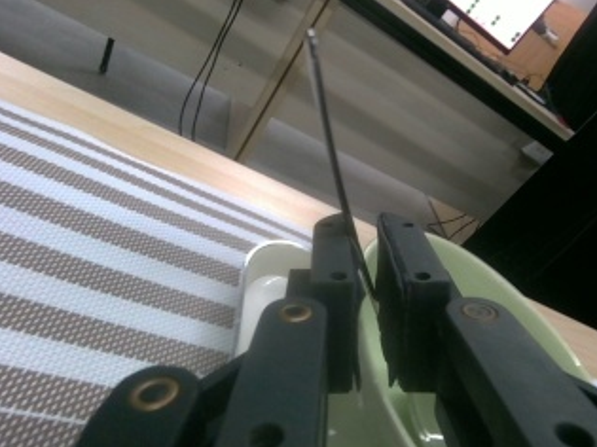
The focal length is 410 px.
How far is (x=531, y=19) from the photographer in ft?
4.723

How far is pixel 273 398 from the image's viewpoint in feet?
0.169

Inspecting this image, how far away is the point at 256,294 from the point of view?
0.629 feet

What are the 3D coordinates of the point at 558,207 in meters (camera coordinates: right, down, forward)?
(0.769, -0.048, 1.165)

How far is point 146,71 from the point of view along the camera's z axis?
1.652 metres

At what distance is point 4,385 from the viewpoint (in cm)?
12.2

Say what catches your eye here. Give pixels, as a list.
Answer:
- thin shiny metal spoon (330, 139)

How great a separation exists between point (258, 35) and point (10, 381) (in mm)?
1224

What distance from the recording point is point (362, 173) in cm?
193.4

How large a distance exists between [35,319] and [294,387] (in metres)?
0.121

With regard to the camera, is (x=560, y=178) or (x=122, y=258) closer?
(x=122, y=258)

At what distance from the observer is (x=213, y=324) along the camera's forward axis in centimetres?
17.1

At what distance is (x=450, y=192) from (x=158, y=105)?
117.6cm

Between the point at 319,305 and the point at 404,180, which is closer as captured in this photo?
the point at 319,305

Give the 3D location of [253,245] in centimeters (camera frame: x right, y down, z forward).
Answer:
(-2.3, 1.1, 21.7)

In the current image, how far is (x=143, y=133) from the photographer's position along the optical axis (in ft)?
0.890

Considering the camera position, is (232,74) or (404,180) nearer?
(232,74)

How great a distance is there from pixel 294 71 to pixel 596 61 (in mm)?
1106
